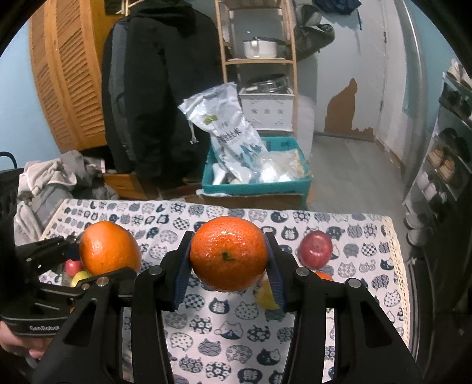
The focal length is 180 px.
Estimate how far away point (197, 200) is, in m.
0.816
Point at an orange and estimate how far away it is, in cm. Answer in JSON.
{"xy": [228, 251], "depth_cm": 8.5}
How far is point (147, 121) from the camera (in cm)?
55.5
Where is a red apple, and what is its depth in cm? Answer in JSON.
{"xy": [315, 251], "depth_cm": 29.4}
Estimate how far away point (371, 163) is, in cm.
110.5
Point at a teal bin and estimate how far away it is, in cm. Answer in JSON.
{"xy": [279, 143], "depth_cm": 71.6}
